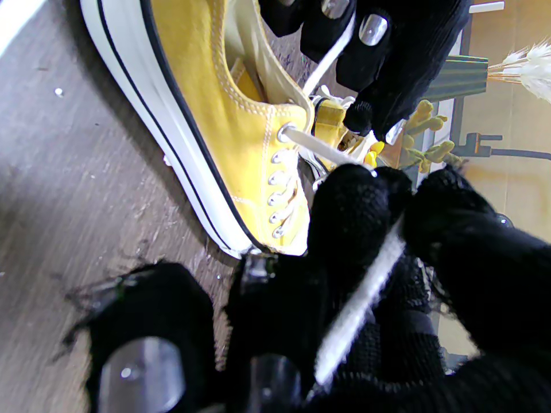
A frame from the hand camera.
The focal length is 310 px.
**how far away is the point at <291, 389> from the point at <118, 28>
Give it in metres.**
0.134 metres

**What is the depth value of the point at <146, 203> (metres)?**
0.172 metres

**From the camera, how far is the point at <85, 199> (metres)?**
0.139 metres

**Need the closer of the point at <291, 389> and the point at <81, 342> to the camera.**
the point at <291, 389>

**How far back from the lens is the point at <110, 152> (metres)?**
0.148 metres

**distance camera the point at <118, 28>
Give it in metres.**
0.121 metres

